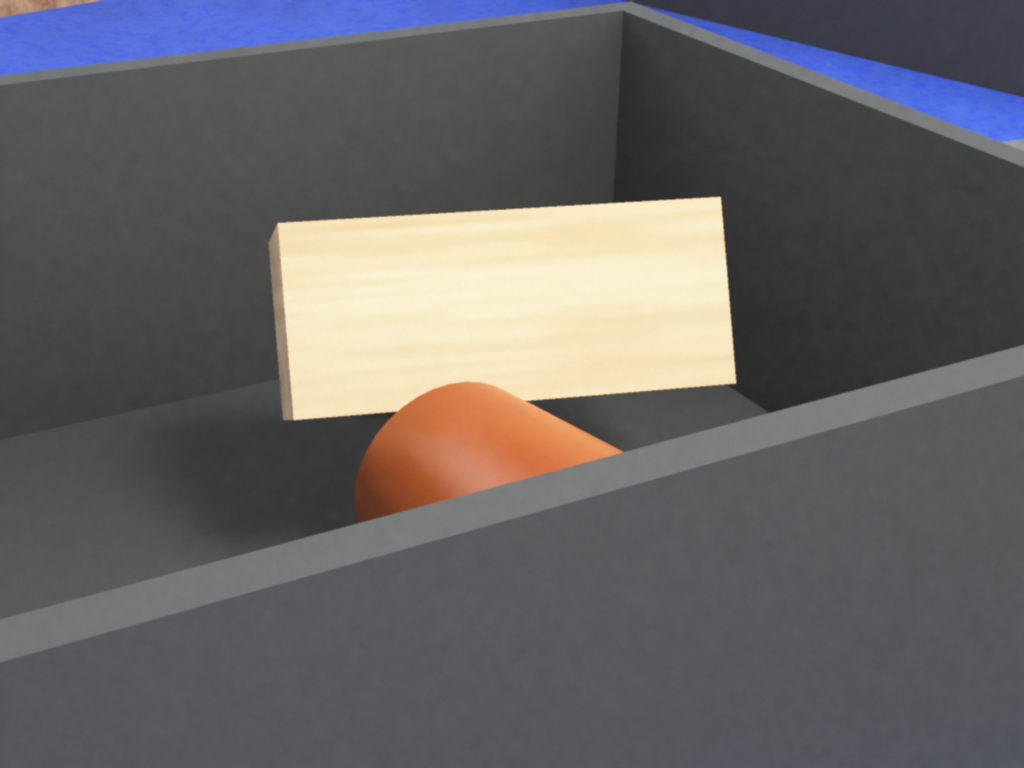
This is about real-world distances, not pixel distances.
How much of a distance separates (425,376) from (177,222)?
142mm

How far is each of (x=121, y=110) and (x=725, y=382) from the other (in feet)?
0.684

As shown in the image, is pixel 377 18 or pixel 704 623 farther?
pixel 377 18

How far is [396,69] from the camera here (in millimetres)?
556

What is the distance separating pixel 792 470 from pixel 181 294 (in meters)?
0.299

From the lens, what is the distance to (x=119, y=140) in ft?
1.693

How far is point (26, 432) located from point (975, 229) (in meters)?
0.306

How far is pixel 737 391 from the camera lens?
58.0cm

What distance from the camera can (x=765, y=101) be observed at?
1.749 feet

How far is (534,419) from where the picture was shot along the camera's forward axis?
403 millimetres

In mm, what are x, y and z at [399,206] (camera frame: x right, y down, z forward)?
(-40, -63, 578)

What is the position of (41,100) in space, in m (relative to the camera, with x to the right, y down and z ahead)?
(-0.143, -0.086, 0.498)

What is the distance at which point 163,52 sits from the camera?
98.0 cm

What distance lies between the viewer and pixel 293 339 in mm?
430

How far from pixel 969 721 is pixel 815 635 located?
0.063m

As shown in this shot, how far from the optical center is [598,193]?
620mm

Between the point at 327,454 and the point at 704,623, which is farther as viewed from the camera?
the point at 327,454

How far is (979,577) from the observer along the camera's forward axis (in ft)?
1.131

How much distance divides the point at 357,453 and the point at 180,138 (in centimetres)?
11.6

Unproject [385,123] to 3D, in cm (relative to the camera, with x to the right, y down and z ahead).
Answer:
(-4.3, -8.9, 56.2)

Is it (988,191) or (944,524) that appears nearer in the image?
(944,524)

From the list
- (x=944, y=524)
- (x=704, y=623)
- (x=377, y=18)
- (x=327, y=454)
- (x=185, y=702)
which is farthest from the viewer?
(x=377, y=18)

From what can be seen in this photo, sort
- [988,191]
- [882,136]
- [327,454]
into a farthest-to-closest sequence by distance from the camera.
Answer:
[327,454] > [882,136] > [988,191]
